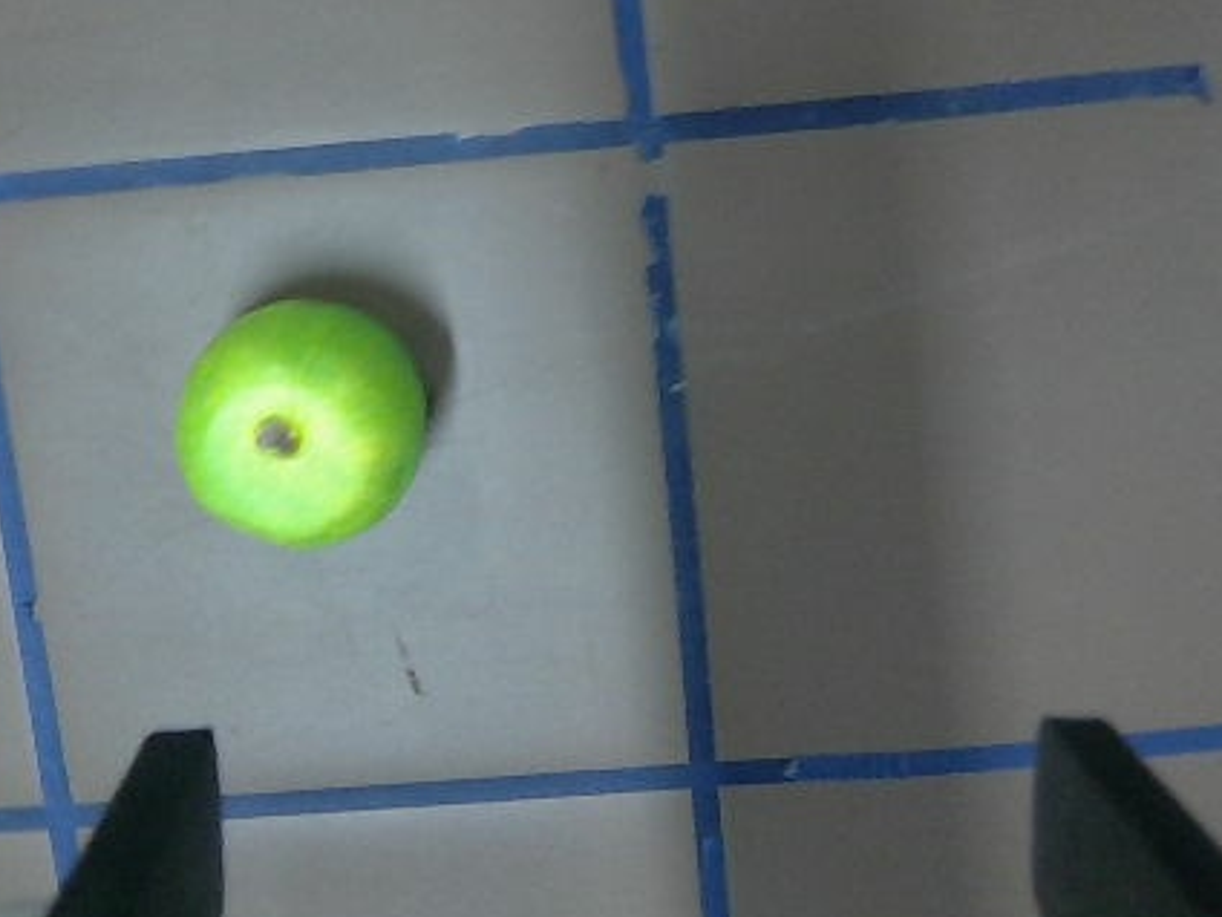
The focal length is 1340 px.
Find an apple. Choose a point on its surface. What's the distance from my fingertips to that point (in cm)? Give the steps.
Where the fingertips would meet: at (618, 753), depth ≈ 16.0 cm
Apple: at (298, 428), depth ≈ 40.4 cm
Ahead = object depth - fingertip depth = 40.4 - 16.0 = 24.4 cm
Right of the fingertips ≈ -7.8 cm
Down from the fingertips ≈ -1.1 cm
Total distance = √(ahead² + right² + down²) = √(24.4² + (-7.8)² + (-1.1)²) = 25.6 cm
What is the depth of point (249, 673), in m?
0.489
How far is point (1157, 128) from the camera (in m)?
0.444
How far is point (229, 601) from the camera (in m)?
0.485
